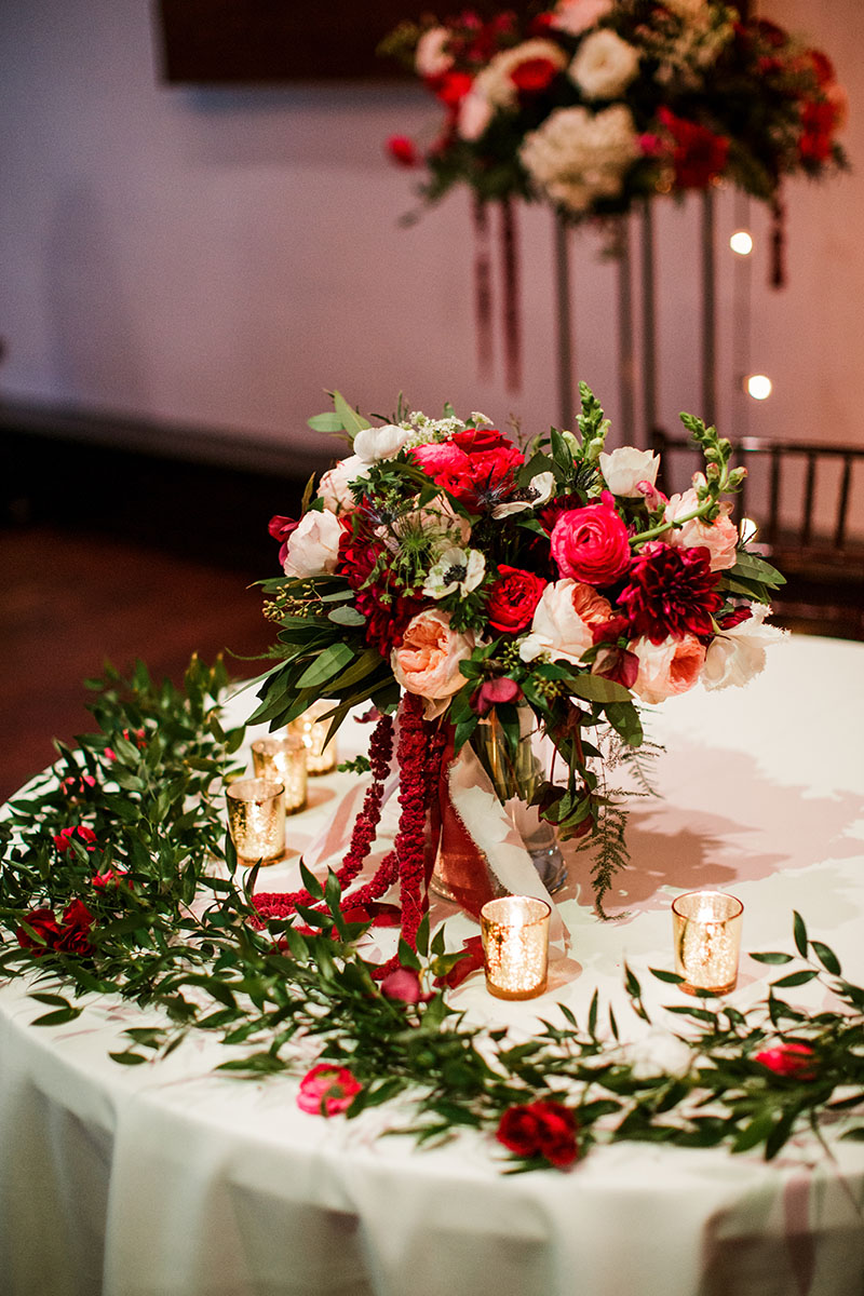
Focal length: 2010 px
The spot at pixel (780, 806) and the tall floral arrangement at (505, 607): which of them is farther from the lens? The spot at pixel (780, 806).
Where along the depth axis is the gold mercury votive holder at (707, 941), counting from the camera in cm? Roughly is fine. Spell it out. One hundred thirty-eight centimetres.
Which object has the greater depth, the spot at pixel (706, 945) or the spot at pixel (702, 788)? The spot at pixel (702, 788).
Depth estimate for the spot at pixel (584, 1089), please. (Unit: cm) Roughly is fine. Spell it out. One hundred twenty-seven centimetres.
How much distance lies between the spot at pixel (702, 788) and the gold mercury votive holder at (707, 941), point to point in cm? Roughly is fine. Spell it out. Thirty-three centimetres.
How far apart, point to point, are the spot at pixel (706, 945) and the tall floral arrangement at (505, 607) in cm? Roughly is fine. Spell it out. Twenty-seven centimetres.
